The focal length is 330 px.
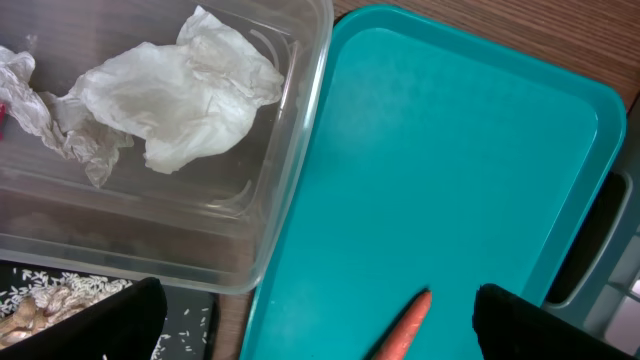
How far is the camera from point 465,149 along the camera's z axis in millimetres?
304

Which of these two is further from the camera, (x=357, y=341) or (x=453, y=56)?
(x=357, y=341)

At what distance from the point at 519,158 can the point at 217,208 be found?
11.40 inches

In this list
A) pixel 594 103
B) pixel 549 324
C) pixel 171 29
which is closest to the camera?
pixel 549 324

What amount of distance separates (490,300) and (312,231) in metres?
0.23

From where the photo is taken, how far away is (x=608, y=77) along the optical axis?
0.31 m

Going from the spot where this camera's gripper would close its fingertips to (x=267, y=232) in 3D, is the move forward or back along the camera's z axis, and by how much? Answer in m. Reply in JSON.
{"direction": "forward", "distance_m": 0.102}

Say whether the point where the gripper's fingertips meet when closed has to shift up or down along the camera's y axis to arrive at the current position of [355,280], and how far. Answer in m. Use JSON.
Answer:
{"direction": "down", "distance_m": 0.066}

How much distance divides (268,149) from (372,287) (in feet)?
0.57

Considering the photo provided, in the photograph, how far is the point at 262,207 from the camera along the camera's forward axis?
0.944ft

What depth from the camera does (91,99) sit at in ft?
0.70

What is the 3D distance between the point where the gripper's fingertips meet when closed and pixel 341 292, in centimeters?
24.4

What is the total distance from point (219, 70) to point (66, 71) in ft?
0.40

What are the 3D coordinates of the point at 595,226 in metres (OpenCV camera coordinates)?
(0.277, 0.046, 0.325)

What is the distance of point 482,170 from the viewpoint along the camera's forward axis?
312 millimetres

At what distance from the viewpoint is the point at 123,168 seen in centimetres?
26.4

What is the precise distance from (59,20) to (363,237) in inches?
11.76

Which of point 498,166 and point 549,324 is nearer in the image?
point 549,324

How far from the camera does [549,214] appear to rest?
336 millimetres

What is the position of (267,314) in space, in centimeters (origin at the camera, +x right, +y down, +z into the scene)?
(-5.3, 13.2, 32.1)

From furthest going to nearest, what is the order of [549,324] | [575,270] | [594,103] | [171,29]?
[575,270]
[594,103]
[171,29]
[549,324]

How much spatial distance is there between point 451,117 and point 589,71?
14.4 cm

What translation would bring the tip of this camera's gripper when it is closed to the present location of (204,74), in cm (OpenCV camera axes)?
(-8.2, -11.0, 13.5)

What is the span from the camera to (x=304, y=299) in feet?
1.06

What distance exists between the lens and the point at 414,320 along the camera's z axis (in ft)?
1.07

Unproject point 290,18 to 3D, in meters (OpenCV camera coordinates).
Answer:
(-0.024, -0.127, 0.253)

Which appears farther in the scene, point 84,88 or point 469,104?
point 469,104
